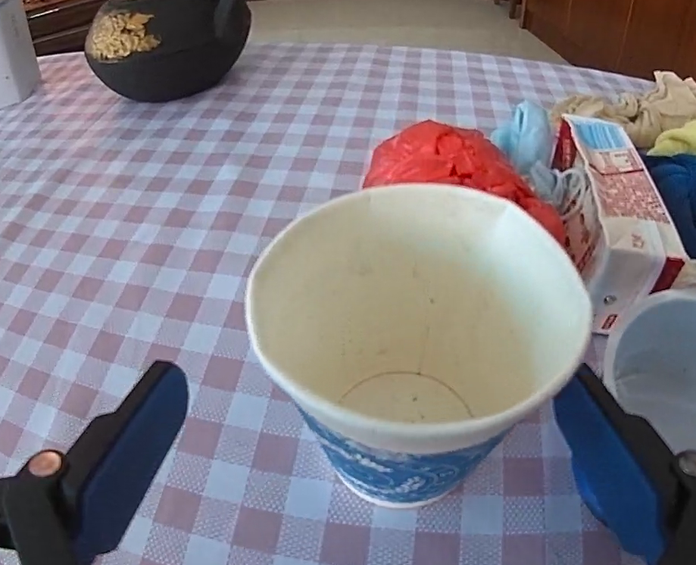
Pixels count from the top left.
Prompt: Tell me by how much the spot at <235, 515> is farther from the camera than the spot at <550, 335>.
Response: 0.040m

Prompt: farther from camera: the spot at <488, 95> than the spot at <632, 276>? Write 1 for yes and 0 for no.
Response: 1

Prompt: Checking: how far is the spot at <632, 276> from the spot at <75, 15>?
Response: 2.100m

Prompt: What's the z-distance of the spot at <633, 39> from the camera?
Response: 1.116m

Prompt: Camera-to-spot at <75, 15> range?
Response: 1.441m

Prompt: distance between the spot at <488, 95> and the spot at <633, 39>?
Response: 1.270m

